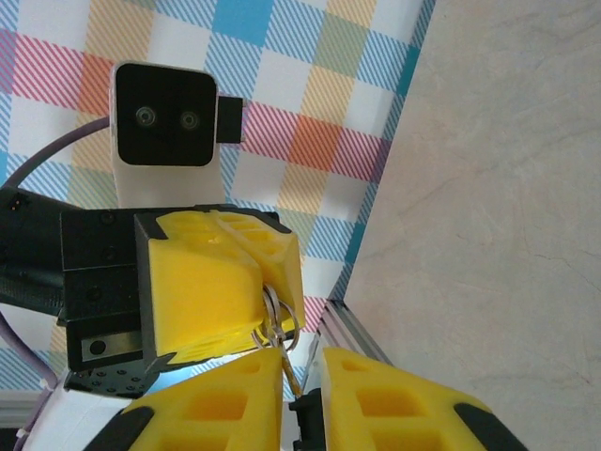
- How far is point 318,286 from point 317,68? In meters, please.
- Approx. 0.425 meters
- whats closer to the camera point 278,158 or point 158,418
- Point 158,418
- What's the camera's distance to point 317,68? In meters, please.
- Approx. 0.652 meters
